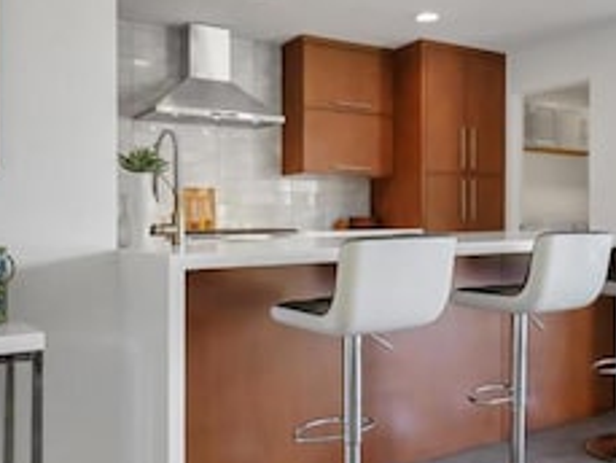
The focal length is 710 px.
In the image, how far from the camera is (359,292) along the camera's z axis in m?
1.85

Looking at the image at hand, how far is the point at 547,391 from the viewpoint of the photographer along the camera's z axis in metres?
3.17

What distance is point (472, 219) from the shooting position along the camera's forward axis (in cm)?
566

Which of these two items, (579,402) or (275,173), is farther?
(275,173)

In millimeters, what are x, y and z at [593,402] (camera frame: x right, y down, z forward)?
(1410, 836, 3310)

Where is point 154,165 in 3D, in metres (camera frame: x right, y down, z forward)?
(-0.46, -0.21, 2.33)

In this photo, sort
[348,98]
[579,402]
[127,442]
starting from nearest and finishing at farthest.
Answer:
[127,442] → [579,402] → [348,98]

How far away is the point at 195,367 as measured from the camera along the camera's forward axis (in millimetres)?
2406

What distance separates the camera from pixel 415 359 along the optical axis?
280 cm

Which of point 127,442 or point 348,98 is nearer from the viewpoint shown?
point 127,442

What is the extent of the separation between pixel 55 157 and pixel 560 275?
1588mm

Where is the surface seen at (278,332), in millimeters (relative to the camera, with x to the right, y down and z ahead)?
(-81, 349, 2522)

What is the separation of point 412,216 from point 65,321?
3.63 metres

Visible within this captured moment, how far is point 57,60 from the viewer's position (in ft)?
7.11

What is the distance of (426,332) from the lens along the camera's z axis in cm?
282

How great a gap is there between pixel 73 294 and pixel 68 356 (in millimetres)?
178

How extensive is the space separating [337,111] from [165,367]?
3886 millimetres

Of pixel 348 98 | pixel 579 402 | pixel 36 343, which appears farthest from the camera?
pixel 348 98

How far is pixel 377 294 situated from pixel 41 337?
800 mm

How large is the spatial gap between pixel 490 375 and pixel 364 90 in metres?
3.15

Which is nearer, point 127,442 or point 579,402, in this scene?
point 127,442

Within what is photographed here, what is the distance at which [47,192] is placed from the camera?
7.08 ft

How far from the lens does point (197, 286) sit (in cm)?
239
